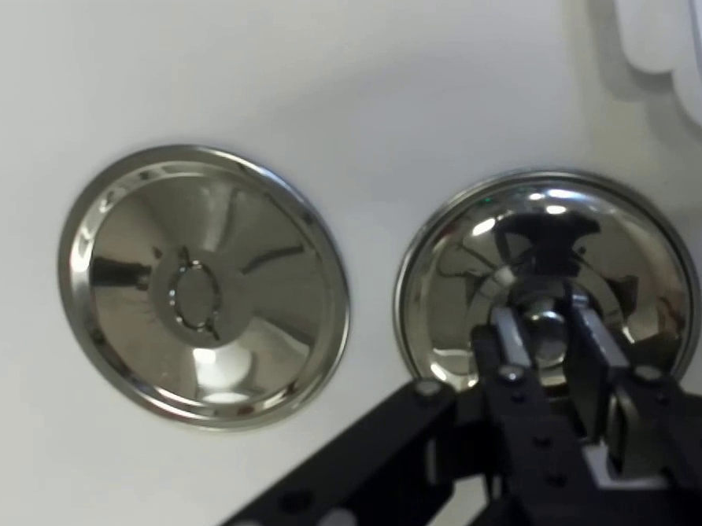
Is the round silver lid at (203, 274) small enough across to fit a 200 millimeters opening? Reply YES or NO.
YES
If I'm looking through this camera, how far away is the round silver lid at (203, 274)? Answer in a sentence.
Looking through the camera, the round silver lid at (203, 274) is about 197 millimeters away.
